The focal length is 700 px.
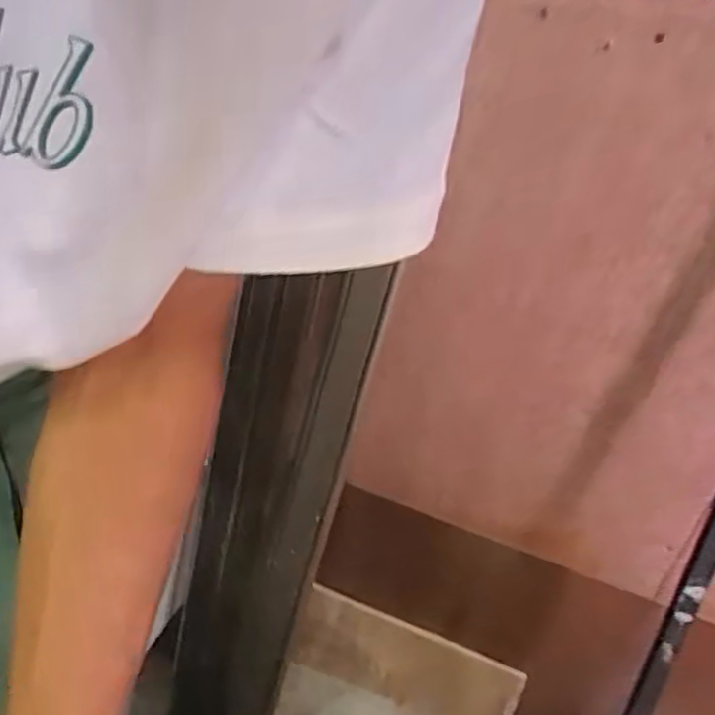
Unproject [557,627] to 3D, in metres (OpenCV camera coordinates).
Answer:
(0.247, 0.354, 0.966)

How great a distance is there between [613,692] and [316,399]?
1.663ft

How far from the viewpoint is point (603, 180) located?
2.160 feet

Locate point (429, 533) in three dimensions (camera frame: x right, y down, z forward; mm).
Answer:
(88, 243, 986)

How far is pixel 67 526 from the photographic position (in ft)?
0.879

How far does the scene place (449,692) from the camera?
1013 millimetres

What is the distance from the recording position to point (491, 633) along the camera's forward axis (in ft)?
3.296

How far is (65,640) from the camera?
0.851ft

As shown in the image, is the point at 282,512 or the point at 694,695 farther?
the point at 694,695

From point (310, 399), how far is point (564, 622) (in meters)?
0.465

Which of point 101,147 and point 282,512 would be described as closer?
point 101,147

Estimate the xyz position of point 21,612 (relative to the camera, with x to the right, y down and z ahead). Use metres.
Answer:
(-0.140, 0.107, 0.266)

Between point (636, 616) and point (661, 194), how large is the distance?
49.1 centimetres

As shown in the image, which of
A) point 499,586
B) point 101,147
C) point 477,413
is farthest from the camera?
point 499,586

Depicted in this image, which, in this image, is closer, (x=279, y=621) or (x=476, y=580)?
(x=279, y=621)

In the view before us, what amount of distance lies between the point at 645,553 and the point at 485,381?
29.0cm

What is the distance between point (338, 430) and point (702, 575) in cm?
36.8

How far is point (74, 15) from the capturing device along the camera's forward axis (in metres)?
0.167

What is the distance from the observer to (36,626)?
259mm

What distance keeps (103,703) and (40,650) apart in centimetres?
3.4

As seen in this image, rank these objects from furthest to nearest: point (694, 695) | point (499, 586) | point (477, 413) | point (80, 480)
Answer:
1. point (694, 695)
2. point (499, 586)
3. point (477, 413)
4. point (80, 480)

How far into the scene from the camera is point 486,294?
764mm

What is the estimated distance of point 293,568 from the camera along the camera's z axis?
81.5 cm
